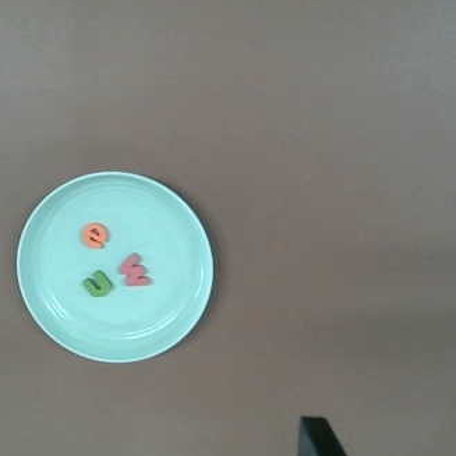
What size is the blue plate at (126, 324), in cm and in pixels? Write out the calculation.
Actual size ~ 19.9 cm
Opposite edges: (17, 267), (212, 267)
Apparent size = 212 - 17 = 195 px
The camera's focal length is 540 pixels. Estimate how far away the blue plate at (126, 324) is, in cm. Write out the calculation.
Distance = focal length * actual size / apparent size = 540 * 19.9 / 195 = 55.1 cm
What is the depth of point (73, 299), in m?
0.573
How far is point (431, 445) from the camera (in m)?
0.587
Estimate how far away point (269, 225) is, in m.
0.552
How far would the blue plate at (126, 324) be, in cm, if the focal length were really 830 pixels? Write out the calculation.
Distance = focal length * actual size / apparent size = 830 * 19.9 / 195 = 84.7 cm
